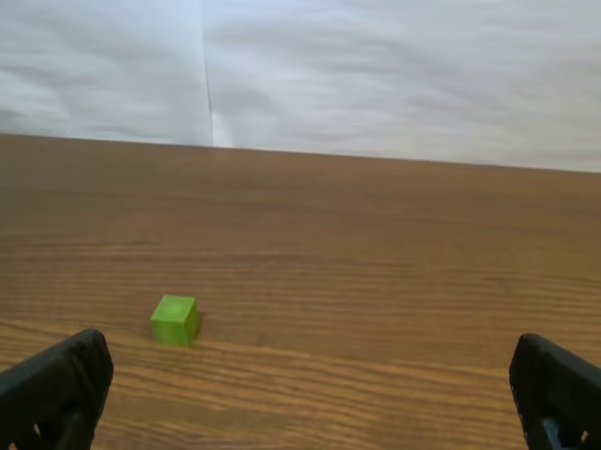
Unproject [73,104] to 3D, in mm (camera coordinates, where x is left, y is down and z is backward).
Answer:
(363, -193, -662)

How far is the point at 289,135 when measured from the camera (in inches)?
25.24

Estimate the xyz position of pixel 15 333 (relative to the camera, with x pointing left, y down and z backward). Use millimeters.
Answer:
(227, 86, -328)

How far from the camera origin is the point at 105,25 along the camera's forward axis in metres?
0.588

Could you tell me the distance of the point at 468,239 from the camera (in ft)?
1.467

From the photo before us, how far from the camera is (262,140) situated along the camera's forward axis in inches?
25.65

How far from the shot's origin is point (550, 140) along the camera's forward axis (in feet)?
1.931

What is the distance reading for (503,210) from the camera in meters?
0.502

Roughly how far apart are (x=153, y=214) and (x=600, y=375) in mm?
476

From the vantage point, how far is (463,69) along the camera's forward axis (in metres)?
0.554

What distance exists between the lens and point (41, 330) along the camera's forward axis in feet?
1.086

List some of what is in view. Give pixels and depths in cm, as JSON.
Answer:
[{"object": "green cube", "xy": [174, 318], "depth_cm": 31.0}, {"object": "pale wall", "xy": [412, 75], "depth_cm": 56.8}]

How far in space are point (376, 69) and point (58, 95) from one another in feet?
1.634

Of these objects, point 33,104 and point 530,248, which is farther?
point 33,104

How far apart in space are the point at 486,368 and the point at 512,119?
1.363ft

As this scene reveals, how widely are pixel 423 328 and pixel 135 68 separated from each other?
0.549 m

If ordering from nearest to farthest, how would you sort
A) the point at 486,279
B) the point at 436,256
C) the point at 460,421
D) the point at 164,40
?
the point at 460,421 → the point at 486,279 → the point at 436,256 → the point at 164,40

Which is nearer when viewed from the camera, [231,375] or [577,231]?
[231,375]
